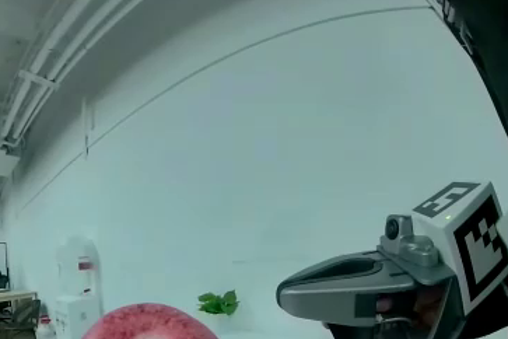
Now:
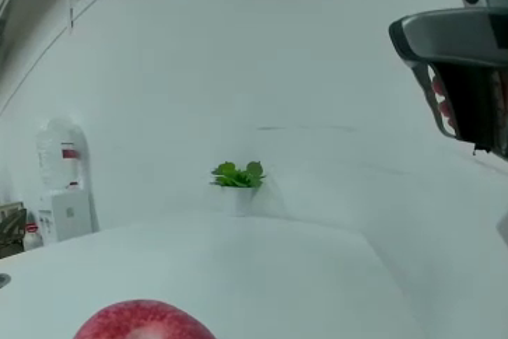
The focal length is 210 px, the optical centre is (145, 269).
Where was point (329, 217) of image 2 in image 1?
[293, 329]
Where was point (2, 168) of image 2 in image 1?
[18, 257]
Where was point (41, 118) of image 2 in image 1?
[59, 226]
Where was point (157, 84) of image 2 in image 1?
[155, 220]
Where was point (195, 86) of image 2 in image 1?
[184, 225]
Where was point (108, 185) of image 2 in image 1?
[116, 295]
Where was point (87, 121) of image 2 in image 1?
[99, 239]
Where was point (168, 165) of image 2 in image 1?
[165, 287]
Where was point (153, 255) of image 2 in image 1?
out of view
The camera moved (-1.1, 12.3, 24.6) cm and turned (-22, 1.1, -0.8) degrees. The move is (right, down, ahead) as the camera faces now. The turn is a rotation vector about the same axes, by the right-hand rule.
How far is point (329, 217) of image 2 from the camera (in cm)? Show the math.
Same point in image 1: (293, 329)
Lens distortion: too large to triangulate
Depth by eye ≈ 54.7 cm
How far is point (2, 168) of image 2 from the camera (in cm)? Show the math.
Same point in image 1: (18, 257)
Lens distortion: too large to triangulate
Depth by eye ≈ 285.5 cm
